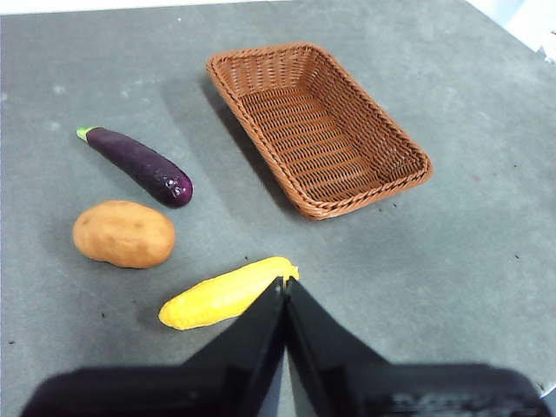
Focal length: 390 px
Which way and how far, on each of its three axes, should the hand travel to reach the yellow cob in centimeters?
5.5 left, 12.7 down and 19.5 forward
